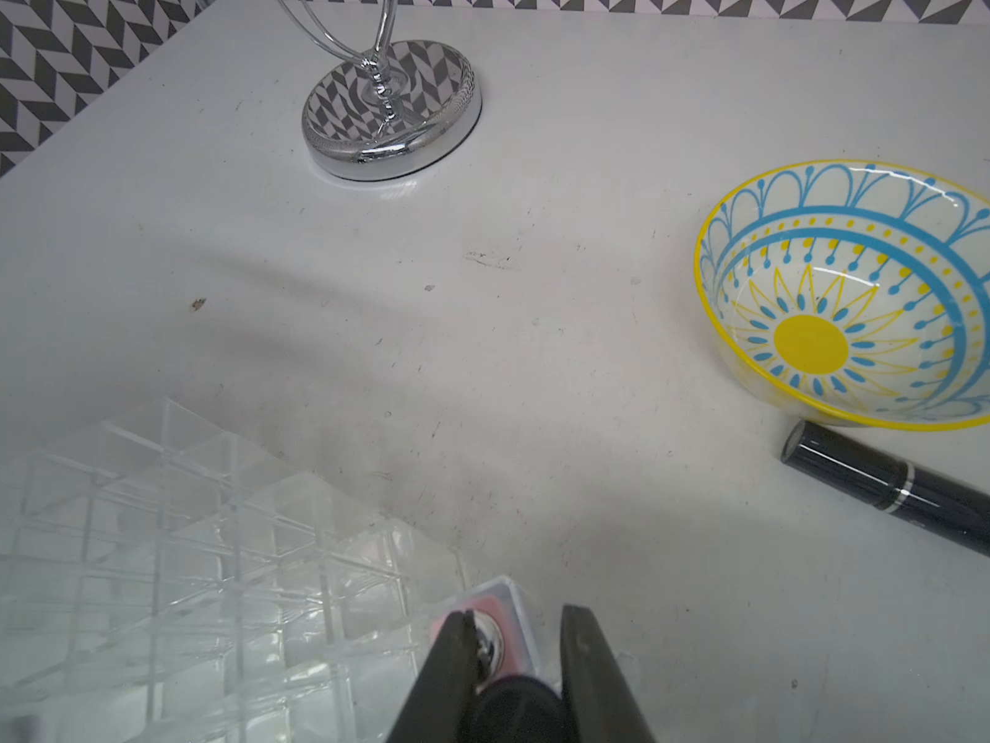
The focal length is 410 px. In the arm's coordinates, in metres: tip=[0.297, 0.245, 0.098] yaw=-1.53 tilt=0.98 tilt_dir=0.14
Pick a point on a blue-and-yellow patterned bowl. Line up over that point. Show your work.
Blue-and-yellow patterned bowl: at (870, 212)
Going straight down, the gripper lands at: (526, 631)
Offset right in the image: about 0.154 m
Offset up in the image: about 0.154 m
Image right, in the arm's axes = (cos(yaw), sin(yaw)) = (cos(-1.53), sin(-1.53)) = (0.041, -0.999)
Image up, in the arm's axes = (-sin(yaw), cos(yaw)) = (0.999, 0.041)
Move = offset right * image right + offset up * image up = 0.154 * (0.041, -0.999) + 0.154 * (0.999, 0.041) = (0.160, -0.148) m
Target = tip + move = (0.297, 0.245) + (0.160, -0.148) = (0.457, 0.097) m
Length of the move = sqrt(0.160^2 + (-0.148)^2) = 0.218 m
Lined up to begin with (within 0.02 m)? 0.218 >= 0.02, so no
